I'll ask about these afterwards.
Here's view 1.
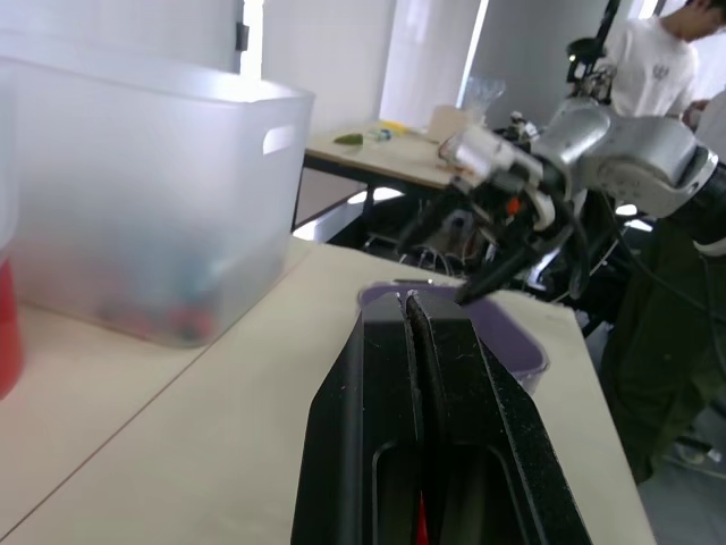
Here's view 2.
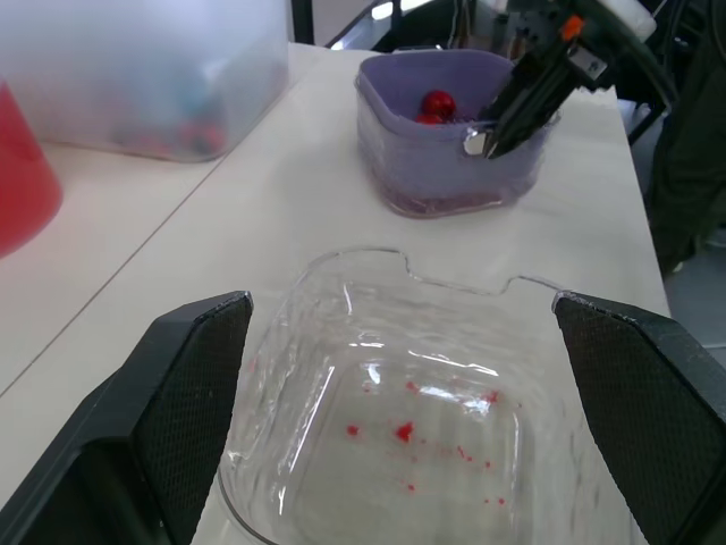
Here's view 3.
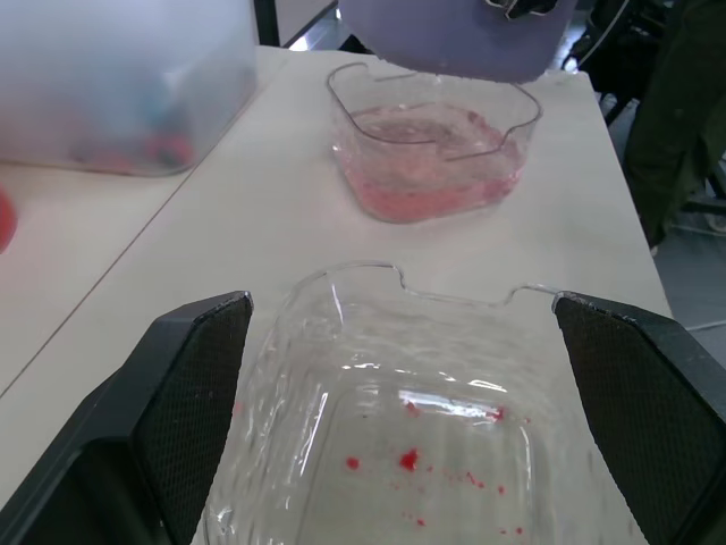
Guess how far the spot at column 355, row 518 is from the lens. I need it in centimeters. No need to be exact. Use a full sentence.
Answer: The picture puts the spot at column 355, row 518 at a depth of 20 cm.
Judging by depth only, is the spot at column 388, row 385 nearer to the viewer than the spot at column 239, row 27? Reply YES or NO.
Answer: YES
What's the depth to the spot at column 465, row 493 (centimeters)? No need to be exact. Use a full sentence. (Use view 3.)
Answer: The distance from the camera to the spot at column 465, row 493 comes out to 21 cm.
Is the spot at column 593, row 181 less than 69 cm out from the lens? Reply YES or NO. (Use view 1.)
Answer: YES
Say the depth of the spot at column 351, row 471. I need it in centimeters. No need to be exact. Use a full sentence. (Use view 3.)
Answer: The spot at column 351, row 471 is at a depth of 22 cm.
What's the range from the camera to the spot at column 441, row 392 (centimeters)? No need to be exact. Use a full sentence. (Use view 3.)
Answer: The depth of the spot at column 441, row 392 is 25 cm.
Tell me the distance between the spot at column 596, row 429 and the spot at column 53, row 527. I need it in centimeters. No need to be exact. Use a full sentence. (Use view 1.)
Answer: The real-world distance between the spot at column 596, row 429 and the spot at column 53, row 527 is approximately 43 cm.
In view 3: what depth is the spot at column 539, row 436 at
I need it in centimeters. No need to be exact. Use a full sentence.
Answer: The camera is separated from the spot at column 539, row 436 by 23 cm.
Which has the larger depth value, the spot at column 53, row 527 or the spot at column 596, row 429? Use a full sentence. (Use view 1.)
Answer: Looking at the spot at column 53, row 527 and the spot at column 596, row 429, the one further back is the spot at column 596, row 429.
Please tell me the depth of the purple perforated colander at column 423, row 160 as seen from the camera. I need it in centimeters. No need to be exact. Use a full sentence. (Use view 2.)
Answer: The purple perforated colander at column 423, row 160 is at a depth of 32 cm.
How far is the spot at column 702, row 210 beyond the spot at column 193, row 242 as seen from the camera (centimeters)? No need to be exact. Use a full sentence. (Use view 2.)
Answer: The extra depth of the spot at column 702, row 210 over the spot at column 193, row 242 is 62 cm.
